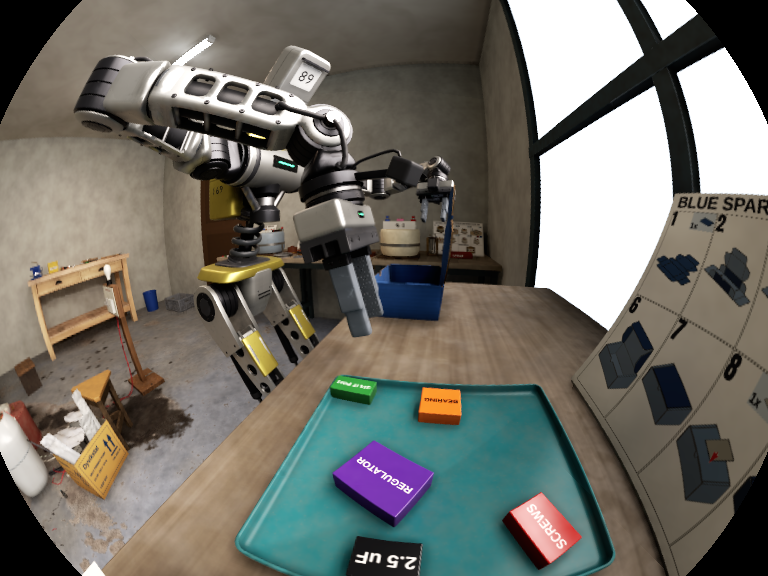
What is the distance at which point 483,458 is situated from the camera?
0.164 meters

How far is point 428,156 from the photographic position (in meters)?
1.971

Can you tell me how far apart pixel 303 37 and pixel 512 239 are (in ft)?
7.298

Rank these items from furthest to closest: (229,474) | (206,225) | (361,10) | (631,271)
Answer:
(206,225)
(361,10)
(631,271)
(229,474)

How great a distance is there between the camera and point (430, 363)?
32.7 centimetres

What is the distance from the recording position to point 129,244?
2300 mm

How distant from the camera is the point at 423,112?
1865 mm

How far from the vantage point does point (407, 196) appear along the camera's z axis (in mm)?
2103

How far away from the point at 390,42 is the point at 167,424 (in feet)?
10.291

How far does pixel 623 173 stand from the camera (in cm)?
32.4

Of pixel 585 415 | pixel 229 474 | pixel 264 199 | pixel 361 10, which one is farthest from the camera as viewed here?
pixel 361 10

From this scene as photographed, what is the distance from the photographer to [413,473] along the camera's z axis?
13.9 centimetres

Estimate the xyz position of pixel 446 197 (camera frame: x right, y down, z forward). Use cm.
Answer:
(18.0, -26.0, 67.6)

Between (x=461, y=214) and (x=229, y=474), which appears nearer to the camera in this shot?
(x=229, y=474)

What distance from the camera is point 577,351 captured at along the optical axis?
319mm

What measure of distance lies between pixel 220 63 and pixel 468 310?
2.760m

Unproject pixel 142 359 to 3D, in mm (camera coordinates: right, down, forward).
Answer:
(-2107, 624, 1408)

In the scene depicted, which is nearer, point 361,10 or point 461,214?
point 361,10

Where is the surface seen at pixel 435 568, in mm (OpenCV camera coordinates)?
(30, 164, 78)

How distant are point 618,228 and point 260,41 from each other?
252.8 centimetres

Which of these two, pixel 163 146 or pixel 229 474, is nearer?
pixel 229 474

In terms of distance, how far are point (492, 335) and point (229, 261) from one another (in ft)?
2.303

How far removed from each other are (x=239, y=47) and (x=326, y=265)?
8.061 feet
